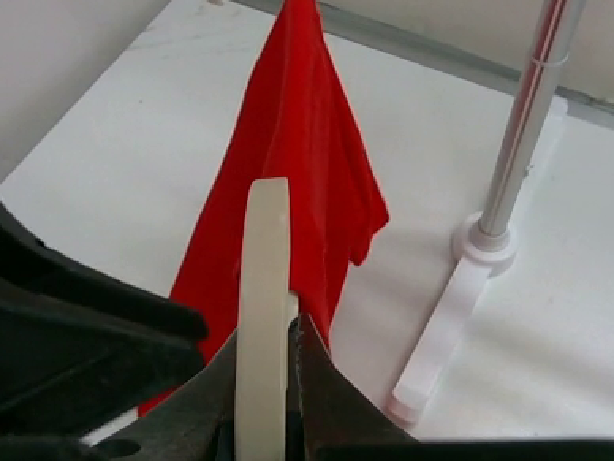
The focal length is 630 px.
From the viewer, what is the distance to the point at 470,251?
57.5 centimetres

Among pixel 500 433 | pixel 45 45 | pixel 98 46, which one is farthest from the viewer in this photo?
pixel 98 46

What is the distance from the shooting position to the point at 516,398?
0.530 m

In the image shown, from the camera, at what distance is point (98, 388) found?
0.759 feet

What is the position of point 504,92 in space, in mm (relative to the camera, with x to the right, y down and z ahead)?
(218, -152, 696)

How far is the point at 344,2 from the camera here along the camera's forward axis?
2.550 ft

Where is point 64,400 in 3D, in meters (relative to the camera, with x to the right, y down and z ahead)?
(-0.090, 0.063, 0.228)

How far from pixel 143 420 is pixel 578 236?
1.916 ft

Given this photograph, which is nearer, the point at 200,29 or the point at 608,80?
the point at 608,80

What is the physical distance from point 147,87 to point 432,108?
0.345 meters

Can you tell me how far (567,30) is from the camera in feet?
1.143

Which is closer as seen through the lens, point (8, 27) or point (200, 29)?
point (8, 27)

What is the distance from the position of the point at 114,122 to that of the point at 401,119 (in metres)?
0.338

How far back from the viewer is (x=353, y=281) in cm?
60.5

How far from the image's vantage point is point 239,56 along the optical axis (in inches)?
30.56

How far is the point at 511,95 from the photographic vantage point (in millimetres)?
690

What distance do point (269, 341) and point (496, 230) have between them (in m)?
0.489

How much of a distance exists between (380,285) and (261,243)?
50.7cm

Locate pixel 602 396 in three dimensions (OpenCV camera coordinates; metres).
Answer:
(0.248, 0.140, 0.522)

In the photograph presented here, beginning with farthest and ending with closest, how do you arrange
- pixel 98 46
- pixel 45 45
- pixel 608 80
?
pixel 98 46 → pixel 45 45 → pixel 608 80

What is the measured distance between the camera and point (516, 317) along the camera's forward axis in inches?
22.27

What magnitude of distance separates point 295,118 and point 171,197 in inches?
19.07

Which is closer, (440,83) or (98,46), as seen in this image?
(440,83)
